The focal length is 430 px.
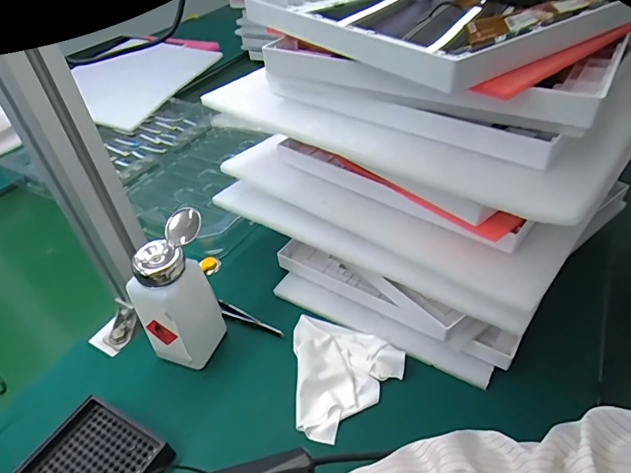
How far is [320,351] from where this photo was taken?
0.393 m

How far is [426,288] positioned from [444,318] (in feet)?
0.161

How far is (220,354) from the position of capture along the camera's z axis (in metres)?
0.417

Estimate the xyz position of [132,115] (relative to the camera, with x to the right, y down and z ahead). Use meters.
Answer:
(-0.337, -0.223, 0.792)

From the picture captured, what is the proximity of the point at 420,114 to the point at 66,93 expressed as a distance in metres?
0.259

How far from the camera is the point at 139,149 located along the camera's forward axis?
0.733 meters

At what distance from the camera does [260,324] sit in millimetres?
428

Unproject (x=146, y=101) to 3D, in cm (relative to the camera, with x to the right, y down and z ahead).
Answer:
(-32.2, -25.9, 82.3)

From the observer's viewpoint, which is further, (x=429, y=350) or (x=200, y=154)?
(x=200, y=154)

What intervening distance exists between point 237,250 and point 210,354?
0.467ft

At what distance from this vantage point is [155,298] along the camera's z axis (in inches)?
13.72

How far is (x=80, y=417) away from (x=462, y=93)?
391 mm

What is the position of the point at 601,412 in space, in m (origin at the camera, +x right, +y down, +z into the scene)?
(0.165, 0.102, 0.249)

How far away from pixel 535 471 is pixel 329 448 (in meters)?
0.163

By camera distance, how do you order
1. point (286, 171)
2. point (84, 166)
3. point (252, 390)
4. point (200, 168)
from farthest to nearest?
point (200, 168) → point (286, 171) → point (252, 390) → point (84, 166)

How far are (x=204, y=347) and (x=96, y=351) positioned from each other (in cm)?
12.0

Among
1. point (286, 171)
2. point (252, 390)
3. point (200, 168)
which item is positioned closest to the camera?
point (252, 390)

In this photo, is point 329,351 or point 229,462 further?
point 329,351

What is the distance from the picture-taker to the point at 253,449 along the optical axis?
34.8cm

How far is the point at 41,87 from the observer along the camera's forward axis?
0.298m

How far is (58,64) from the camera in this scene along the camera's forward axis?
0.306 metres

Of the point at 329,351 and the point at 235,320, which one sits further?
the point at 235,320

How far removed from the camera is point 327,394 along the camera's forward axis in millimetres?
373
